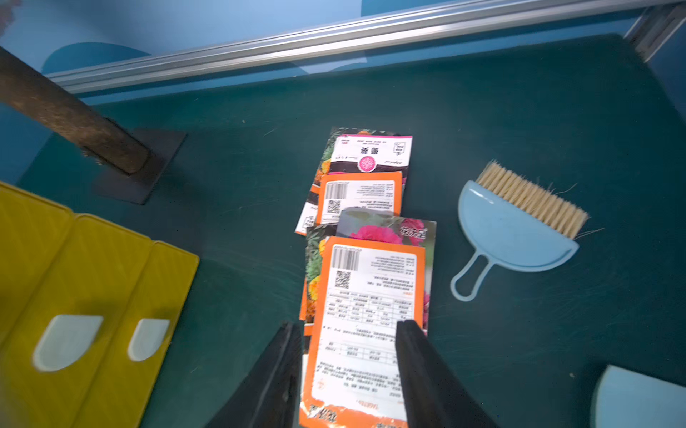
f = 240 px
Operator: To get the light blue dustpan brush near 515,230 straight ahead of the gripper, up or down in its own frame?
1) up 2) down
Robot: 2) down
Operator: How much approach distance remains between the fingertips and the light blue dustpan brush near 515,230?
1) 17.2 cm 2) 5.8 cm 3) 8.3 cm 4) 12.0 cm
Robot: 1) 17.2 cm
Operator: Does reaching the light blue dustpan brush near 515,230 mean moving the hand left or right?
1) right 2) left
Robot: 1) right
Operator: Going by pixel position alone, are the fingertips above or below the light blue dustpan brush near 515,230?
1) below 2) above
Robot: 1) below
